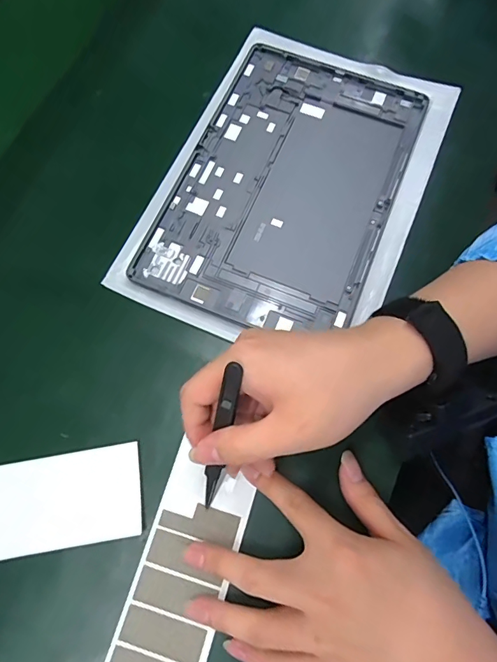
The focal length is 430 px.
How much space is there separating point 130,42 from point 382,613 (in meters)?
0.544

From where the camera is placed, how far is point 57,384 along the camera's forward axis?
12.38 inches

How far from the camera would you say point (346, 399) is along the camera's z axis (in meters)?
0.225

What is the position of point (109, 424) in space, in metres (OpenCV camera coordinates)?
(-0.095, 0.063, 0.304)

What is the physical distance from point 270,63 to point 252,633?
0.438 meters

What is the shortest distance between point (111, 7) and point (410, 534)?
579mm

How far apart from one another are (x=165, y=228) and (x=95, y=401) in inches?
5.51

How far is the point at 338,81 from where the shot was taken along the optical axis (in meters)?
0.384

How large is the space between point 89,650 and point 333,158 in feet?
1.268

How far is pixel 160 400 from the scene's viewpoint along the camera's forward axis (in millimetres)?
307

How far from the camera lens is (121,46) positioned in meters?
0.460

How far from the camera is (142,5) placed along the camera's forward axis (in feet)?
1.500

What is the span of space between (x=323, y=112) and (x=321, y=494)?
12.47 inches

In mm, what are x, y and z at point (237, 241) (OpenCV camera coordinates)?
(-8, -70, 338)

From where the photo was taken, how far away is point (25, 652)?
266 mm

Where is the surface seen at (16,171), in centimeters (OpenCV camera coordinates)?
(-19.1, -13.3, 36.2)

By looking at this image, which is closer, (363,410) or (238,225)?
(363,410)

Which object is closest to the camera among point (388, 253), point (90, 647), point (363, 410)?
point (363, 410)

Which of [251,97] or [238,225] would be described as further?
[251,97]

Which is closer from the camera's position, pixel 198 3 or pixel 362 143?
pixel 362 143

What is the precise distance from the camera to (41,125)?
36.6cm

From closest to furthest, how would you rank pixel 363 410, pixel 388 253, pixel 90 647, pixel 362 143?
pixel 363 410 → pixel 90 647 → pixel 388 253 → pixel 362 143

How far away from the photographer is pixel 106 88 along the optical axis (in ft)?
1.222
